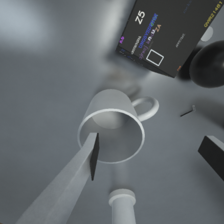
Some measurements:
For the ball at (218, 64) and the hex key at (189, 112), which is farther from the camera? Reply in plain English.
The hex key is the more distant one.

For the mug at (115, 125) and the box at (171, 21), which is farther from the camera? Reply in plain English.
The mug is the more distant one.

For the spot at pixel (160, 122) and the coin at (207, 34), which is farther from the camera? Reply in plain English.
The spot at pixel (160, 122) is the more distant one.

For the spot at pixel (14, 209) and the spot at pixel (49, 64), which is farther from the camera? Reply in plain English.
The spot at pixel (14, 209) is the more distant one.

For the spot at pixel (150, 211) and the spot at pixel (44, 98), which is farther from the camera? Reply in plain English.
The spot at pixel (150, 211) is the more distant one.

For this image, determine the depth of the spot at pixel (124, 116). Reply in plain English.
The depth is 0.252m.

Looking at this photo, what's the depth of the spot at pixel (175, 94)? Reply in plain English.
Depth: 0.237m.

